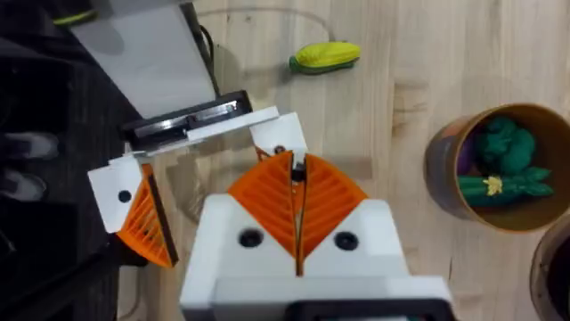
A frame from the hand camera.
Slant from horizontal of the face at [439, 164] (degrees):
83
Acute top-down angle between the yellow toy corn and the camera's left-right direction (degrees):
8
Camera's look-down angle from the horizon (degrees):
89
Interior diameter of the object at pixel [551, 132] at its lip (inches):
5
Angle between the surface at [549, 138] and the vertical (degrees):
16
